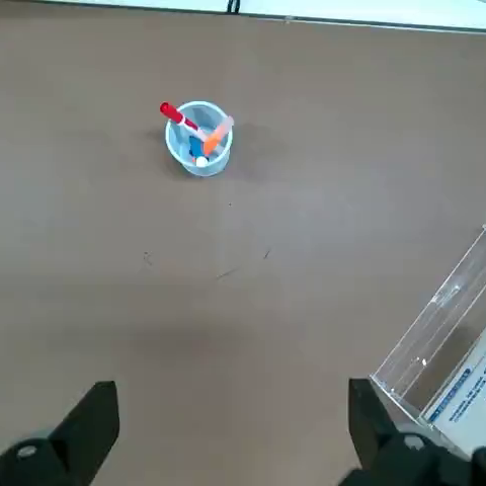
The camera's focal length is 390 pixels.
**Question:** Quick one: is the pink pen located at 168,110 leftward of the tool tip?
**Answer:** yes

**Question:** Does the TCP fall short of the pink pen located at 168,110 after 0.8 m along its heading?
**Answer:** no

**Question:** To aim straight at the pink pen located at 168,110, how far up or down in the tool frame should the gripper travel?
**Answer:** Target offset 0.185 m up.

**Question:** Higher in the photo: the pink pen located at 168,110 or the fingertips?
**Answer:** In the photo, the pink pen located at 168,110 appears higher than the fingertips.

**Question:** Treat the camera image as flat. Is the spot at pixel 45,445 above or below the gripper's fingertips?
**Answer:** In the camera image, the spot at pixel 45,445 is below the gripper's fingertips.

